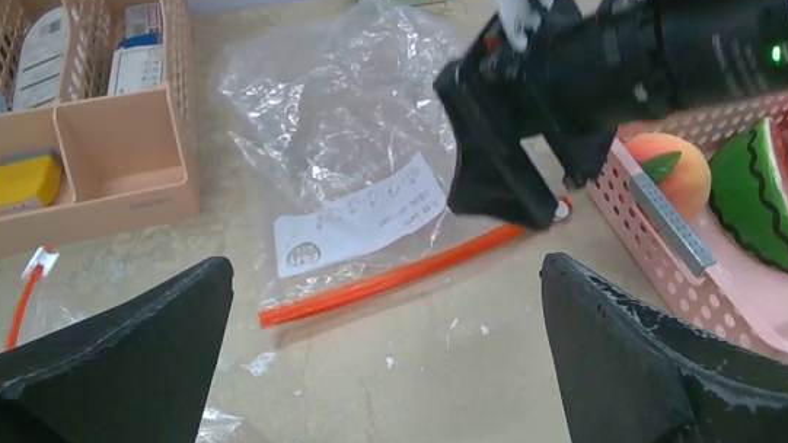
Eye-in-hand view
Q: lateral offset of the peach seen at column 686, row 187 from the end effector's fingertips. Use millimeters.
right by 207 millimeters
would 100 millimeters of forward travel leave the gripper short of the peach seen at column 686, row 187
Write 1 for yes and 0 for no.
1
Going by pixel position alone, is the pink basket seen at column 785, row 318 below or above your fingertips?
below
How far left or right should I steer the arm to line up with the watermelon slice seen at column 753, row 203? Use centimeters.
right by 27.2 centimeters
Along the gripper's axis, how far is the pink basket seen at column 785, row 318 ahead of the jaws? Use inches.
~4.5 inches
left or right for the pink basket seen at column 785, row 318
right
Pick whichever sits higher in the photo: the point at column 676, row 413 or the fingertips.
the fingertips
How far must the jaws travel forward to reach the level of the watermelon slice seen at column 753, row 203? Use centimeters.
~19.3 centimeters
